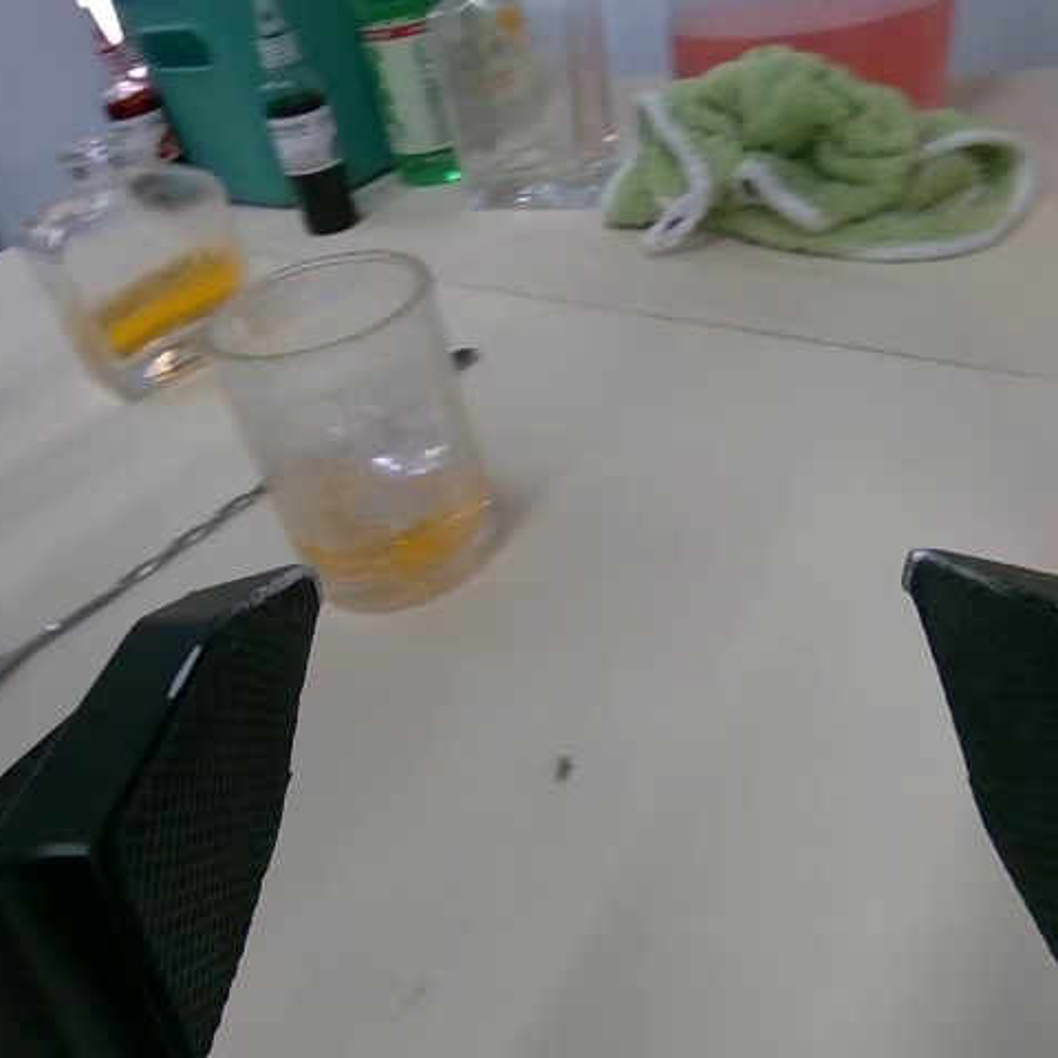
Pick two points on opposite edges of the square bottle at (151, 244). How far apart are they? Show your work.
True span ≈ 10.7 cm
Opposite edges: (76, 346), (205, 173)
Span in the image = sqrt((205 - 76)^2 + (346 - 173)^2) = 216 px
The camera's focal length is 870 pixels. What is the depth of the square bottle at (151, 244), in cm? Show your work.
Distance = focal length * true span / span in the image = 870 * 10.7 / 216 = 43.1 cm
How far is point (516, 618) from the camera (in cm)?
26.6
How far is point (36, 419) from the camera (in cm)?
43.1
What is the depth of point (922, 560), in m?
0.101
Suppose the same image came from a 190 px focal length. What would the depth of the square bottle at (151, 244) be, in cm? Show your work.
Distance = focal length * true span / span in the image = 190 * 10.7 / 216 = 9.4 cm
